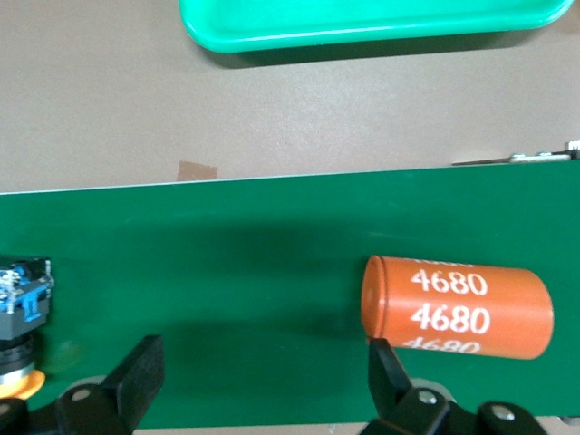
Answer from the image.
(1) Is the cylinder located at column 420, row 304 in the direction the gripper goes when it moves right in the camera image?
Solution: yes
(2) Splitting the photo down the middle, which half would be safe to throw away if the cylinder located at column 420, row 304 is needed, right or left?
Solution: left
